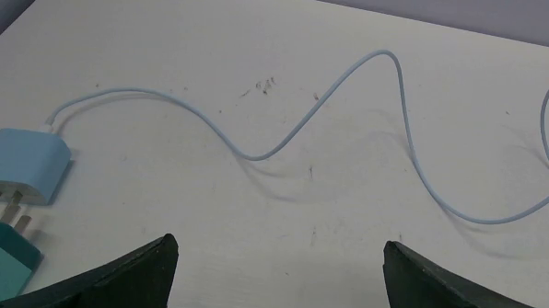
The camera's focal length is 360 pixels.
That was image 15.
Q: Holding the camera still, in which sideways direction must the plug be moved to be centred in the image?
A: right
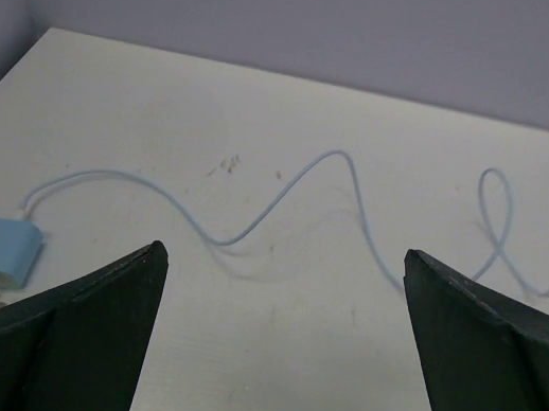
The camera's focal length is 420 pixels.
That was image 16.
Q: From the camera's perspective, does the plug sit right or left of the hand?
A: left
